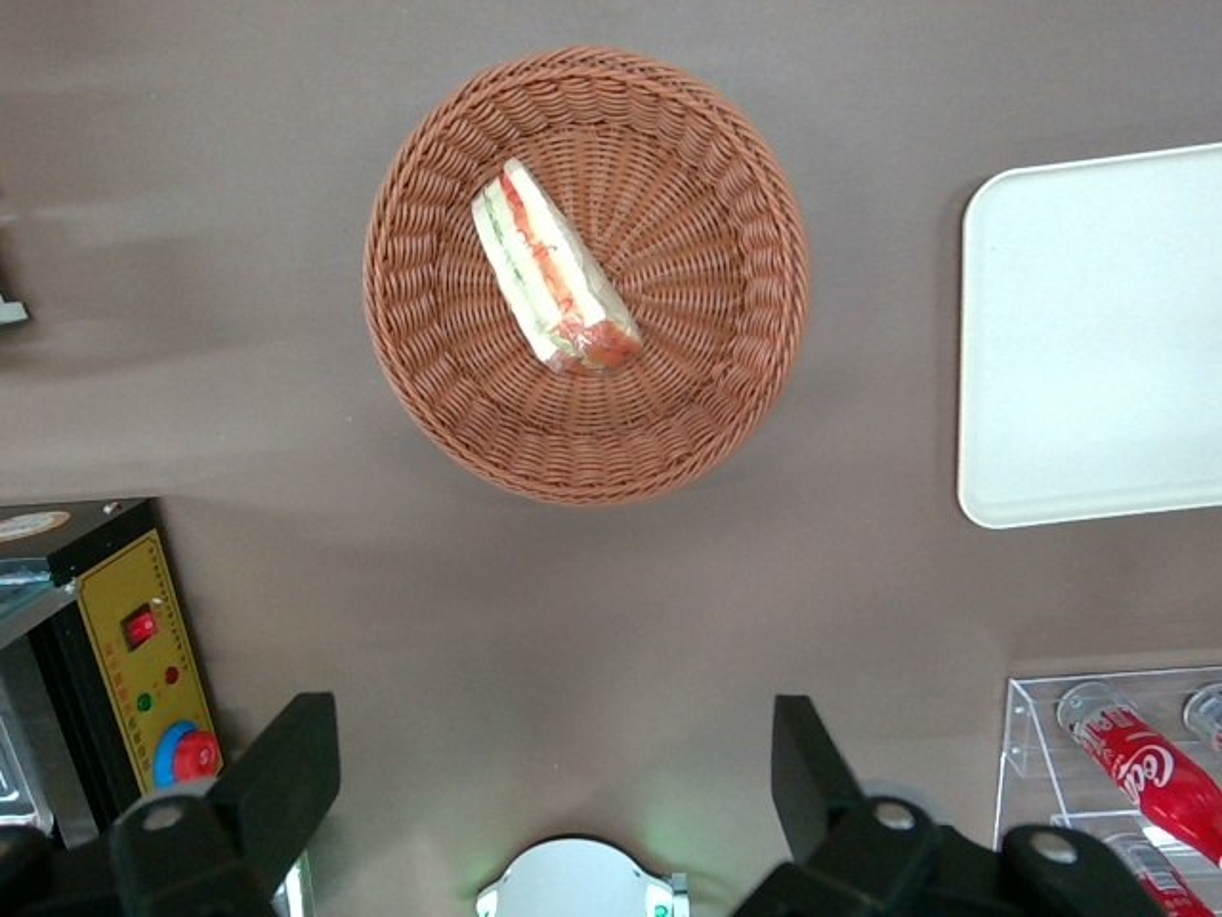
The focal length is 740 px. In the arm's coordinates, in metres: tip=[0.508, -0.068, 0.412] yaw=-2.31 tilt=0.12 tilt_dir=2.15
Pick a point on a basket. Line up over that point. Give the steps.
Basket: at (676, 195)
Spot straight below the gripper: (613, 386)
Gap right in the image: about 0.045 m
Gap up in the image: about 0.132 m
Image right, in the arm's axes = (cos(yaw), sin(yaw)) = (cos(-2.31), sin(-2.31)) = (-0.674, -0.739)
Image up, in the arm's axes = (-sin(yaw), cos(yaw)) = (0.739, -0.674)
Move = gap right * image right + gap up * image up = 0.045 * (-0.674, -0.739) + 0.132 * (0.739, -0.674) = (0.067, -0.122) m
Goal = tip + move = (0.508, -0.068) + (0.067, -0.122) = (0.575, -0.190) m
Distance to move = sqrt(0.067^2 + (-0.122)^2) = 0.139 m
Lined up before the move (within 0.02 m)? 0.139 >= 0.02, so no
